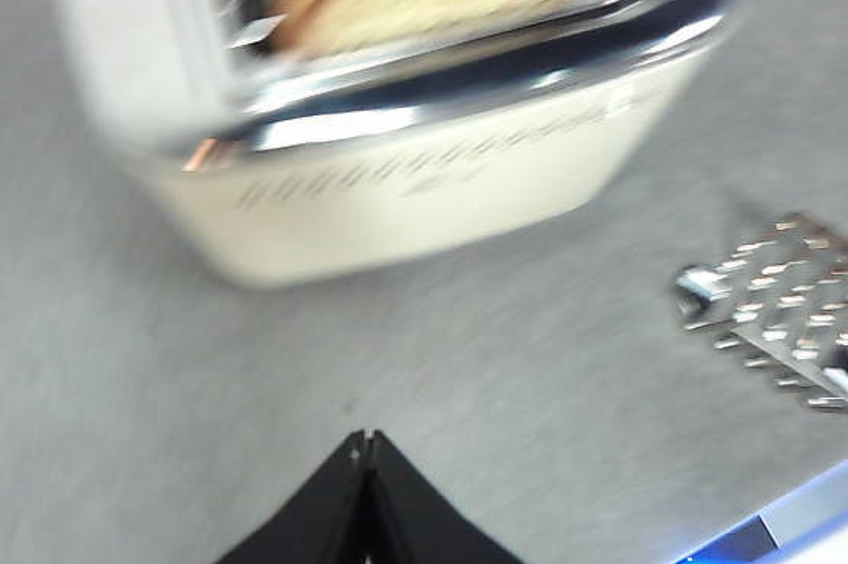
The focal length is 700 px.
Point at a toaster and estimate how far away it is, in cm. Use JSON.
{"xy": [298, 168], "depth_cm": 25.3}
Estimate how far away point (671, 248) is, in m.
0.416
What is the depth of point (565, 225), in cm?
41.9
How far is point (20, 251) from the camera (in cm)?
42.1
